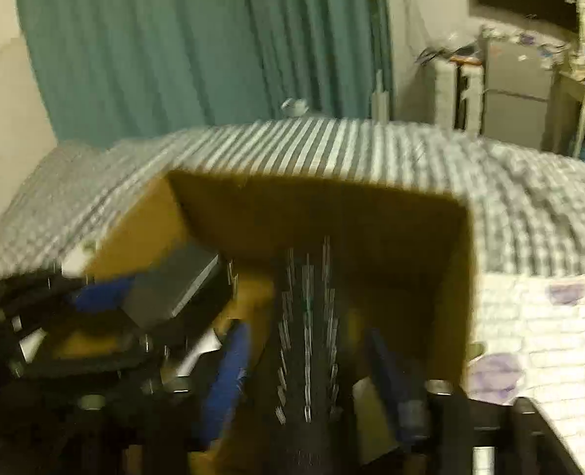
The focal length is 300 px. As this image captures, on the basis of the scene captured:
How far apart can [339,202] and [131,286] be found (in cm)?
13.5

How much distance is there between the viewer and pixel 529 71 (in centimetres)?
104.9

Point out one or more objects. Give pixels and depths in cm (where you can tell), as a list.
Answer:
- box (319, 209): 19.4 cm
- black remote control (305, 361)

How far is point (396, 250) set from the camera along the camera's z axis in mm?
193

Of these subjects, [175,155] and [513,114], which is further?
[513,114]

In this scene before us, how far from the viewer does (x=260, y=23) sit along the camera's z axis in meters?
1.741

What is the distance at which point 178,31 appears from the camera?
3.839 feet

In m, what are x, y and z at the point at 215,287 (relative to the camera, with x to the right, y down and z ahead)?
(-0.043, 0.028, 0.165)

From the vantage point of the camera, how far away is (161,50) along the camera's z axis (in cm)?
111.4

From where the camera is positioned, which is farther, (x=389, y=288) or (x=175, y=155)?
(x=175, y=155)

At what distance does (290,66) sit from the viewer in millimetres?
1950

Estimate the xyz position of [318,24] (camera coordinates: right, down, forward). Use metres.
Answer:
(0.156, -1.450, 1.680)

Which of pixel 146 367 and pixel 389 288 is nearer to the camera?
pixel 146 367

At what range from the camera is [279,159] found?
0.377 metres

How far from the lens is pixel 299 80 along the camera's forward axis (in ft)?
6.579

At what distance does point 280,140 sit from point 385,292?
0.285 meters

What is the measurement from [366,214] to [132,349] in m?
0.147

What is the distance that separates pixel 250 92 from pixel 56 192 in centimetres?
167.4
